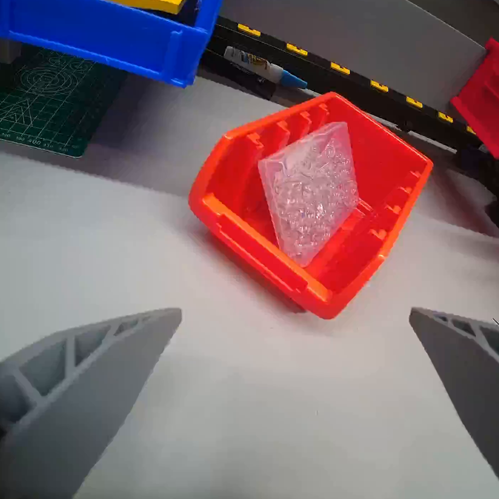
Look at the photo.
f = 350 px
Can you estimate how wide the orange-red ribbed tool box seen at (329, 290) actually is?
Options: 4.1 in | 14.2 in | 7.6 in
4.1 in

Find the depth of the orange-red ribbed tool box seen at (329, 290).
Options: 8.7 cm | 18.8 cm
18.8 cm

